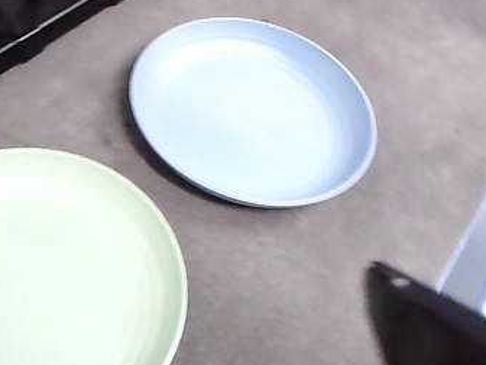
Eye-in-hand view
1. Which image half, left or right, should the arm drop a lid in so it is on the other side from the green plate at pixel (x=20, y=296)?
right
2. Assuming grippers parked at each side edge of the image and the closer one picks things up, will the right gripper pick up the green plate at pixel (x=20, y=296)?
no
